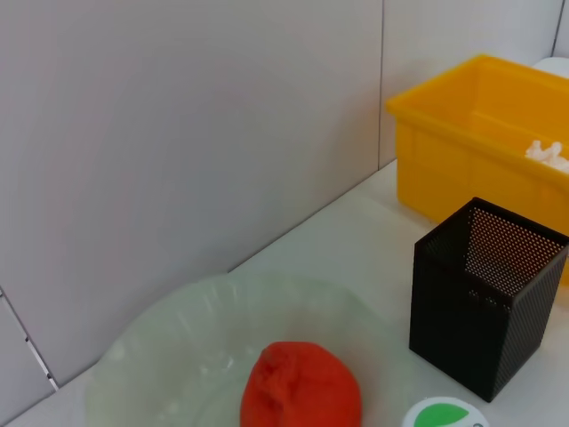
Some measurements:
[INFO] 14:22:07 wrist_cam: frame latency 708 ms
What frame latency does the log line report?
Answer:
The log line reports a frame latency of 708 ms.
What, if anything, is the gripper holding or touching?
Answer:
No gripper is visible in the photo, so nothing can be seen being held or touched.
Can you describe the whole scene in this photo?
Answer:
A pale surface stands against plain, light-coloured wall panels. On it are a pale greenish dish with a rounded red object, a black mesh holder and a yellow-orange bin with something whitish inside. Part of a green and white item shows at the bottom edge.
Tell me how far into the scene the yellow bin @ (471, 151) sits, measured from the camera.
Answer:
45.2 centimeters
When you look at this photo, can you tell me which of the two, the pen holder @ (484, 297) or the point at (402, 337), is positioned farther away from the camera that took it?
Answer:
the point at (402, 337)
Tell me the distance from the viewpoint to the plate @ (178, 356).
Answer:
41.5 centimeters
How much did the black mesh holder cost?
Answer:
The photo can't tell us what it cost.
